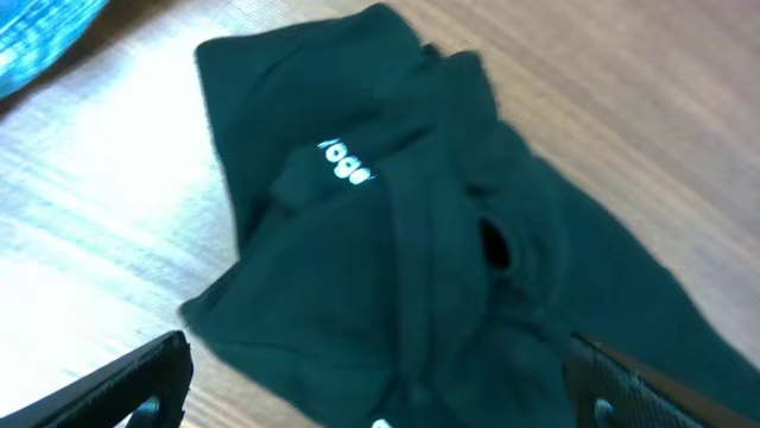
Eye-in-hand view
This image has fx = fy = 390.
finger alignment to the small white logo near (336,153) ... 2.5 centimeters left; 0.6 centimeters up
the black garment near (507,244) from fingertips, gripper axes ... 7.5 centimeters right; 4.4 centimeters down; 12.6 centimeters forward
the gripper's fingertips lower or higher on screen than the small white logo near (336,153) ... lower
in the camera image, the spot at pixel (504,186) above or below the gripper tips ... above
